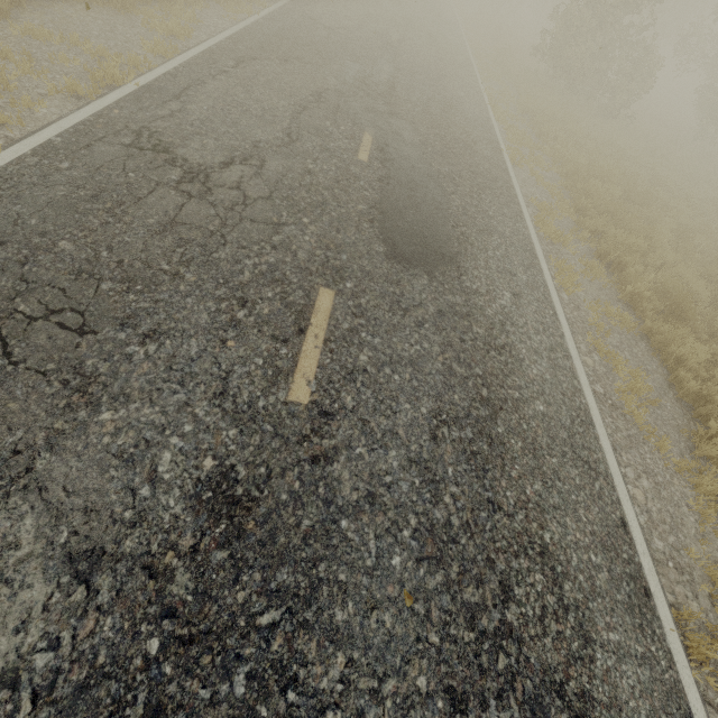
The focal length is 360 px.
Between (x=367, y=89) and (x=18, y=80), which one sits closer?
(x=18, y=80)

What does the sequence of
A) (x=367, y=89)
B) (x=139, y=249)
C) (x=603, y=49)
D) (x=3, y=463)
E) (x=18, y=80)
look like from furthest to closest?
(x=603, y=49)
(x=367, y=89)
(x=18, y=80)
(x=139, y=249)
(x=3, y=463)

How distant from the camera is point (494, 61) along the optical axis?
18.0 metres

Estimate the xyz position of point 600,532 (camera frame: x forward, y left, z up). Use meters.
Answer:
(3.44, -2.32, -1.66)

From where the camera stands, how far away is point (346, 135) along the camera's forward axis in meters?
6.64

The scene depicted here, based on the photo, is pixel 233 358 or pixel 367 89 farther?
pixel 367 89

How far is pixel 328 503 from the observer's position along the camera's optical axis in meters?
2.68

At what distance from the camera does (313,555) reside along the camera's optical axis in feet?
8.03

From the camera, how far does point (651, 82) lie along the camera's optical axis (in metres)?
17.6

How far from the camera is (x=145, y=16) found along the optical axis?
746 centimetres

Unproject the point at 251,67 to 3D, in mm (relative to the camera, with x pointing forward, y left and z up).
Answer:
(7211, 2152, 5848)

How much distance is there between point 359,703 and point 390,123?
906 cm

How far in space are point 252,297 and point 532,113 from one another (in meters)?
15.1

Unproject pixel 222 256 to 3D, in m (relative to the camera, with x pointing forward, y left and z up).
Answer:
(3.83, 1.45, 1.09)

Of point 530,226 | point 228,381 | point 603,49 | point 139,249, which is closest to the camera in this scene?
point 228,381

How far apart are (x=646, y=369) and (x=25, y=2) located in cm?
1225

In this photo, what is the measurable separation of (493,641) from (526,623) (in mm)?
347

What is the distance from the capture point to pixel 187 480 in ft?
8.10

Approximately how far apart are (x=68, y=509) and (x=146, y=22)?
9677 mm

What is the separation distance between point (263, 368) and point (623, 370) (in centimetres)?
551

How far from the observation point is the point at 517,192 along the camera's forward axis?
26.8ft

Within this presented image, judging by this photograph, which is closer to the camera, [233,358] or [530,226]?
[233,358]

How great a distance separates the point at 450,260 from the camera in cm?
530
